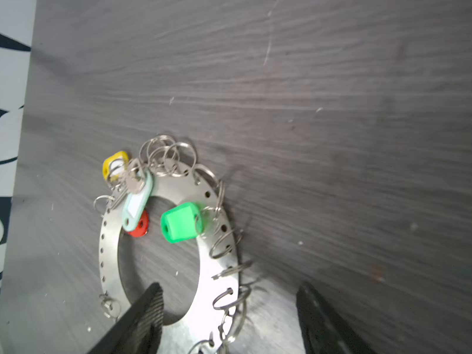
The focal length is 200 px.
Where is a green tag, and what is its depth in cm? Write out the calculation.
Location: (182, 223)
Endpoints: (177, 206), (185, 239)
Apparent size = sqrt((185 - 177)^2 + (239 - 206)^2) = 34 px
Physical size ≈ 2.2 cm
Depth = focal length * physical size / apparent size = 200 * 2.2 / 34 = 12.9 cm
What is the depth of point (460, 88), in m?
0.073
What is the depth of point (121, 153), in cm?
18.8
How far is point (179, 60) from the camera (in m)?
0.159
